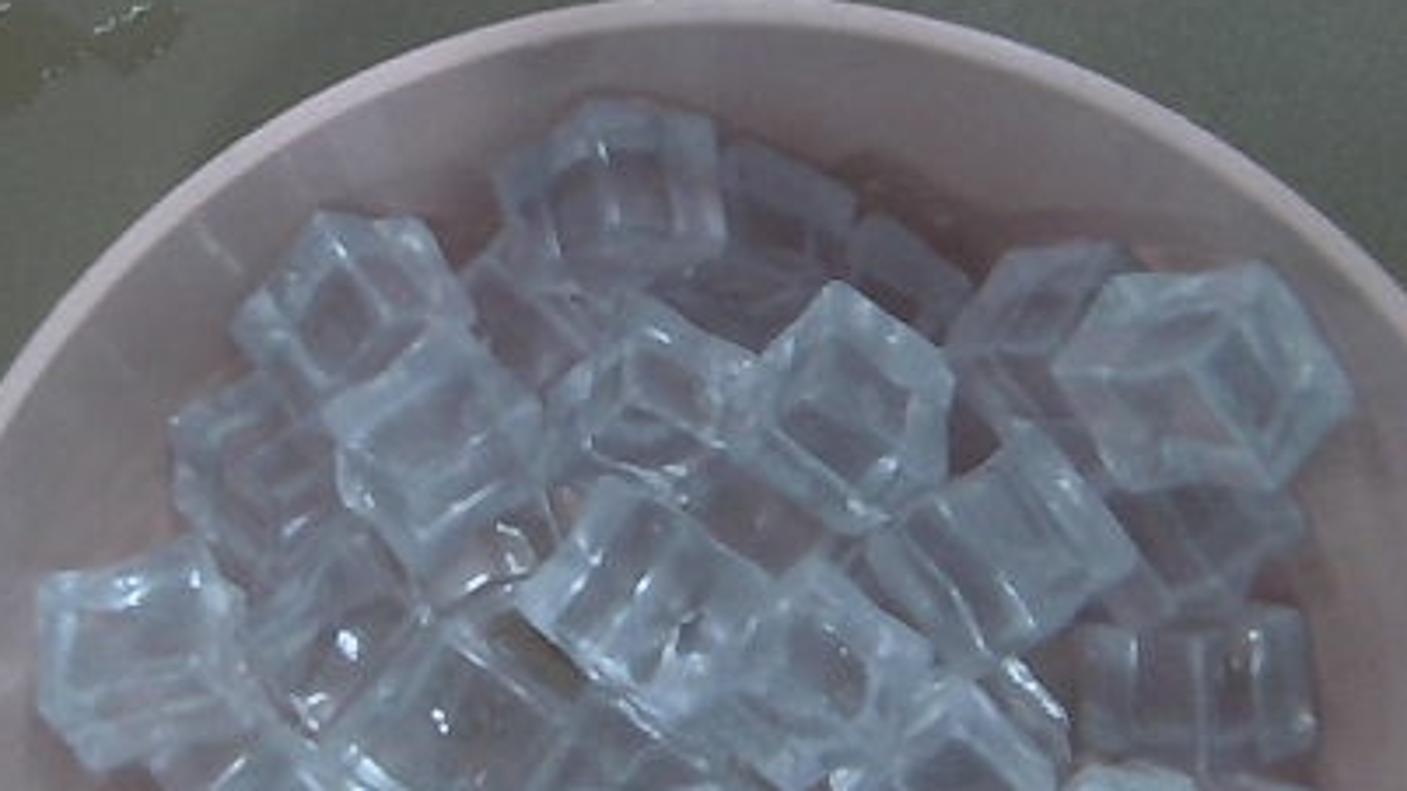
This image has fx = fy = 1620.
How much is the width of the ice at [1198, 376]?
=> 0.029 meters
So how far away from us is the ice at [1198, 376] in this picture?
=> 0.191 meters
